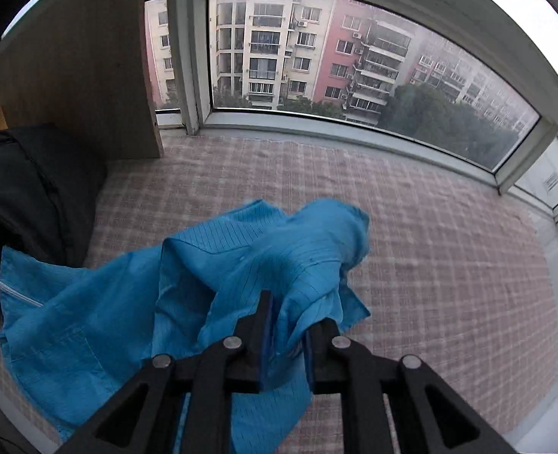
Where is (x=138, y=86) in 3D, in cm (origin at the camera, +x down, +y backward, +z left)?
(-22.7, -27.3, 22.5)

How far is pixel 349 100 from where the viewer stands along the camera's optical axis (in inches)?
16.96

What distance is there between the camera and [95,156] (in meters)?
0.37

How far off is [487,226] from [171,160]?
0.72 metres

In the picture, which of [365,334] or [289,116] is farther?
[289,116]

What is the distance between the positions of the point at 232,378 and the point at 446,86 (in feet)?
1.95

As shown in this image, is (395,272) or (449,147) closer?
(395,272)

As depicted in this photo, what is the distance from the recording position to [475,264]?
0.33 metres

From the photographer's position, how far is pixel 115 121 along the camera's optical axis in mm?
316

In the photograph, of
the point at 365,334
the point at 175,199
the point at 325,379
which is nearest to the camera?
the point at 325,379

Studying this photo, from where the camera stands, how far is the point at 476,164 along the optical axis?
495 millimetres

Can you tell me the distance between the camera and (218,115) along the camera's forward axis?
17.67 inches

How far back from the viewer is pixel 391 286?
294 millimetres

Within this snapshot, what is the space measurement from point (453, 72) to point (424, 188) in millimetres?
283

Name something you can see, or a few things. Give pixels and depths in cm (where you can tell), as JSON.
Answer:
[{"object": "checked cover", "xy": [438, 250], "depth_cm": 33.9}, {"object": "blue garment", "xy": [115, 307]}]

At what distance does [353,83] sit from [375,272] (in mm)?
368

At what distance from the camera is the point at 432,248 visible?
13.35 inches

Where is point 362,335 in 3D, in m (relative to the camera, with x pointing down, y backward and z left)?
(0.135, -0.256, -0.104)
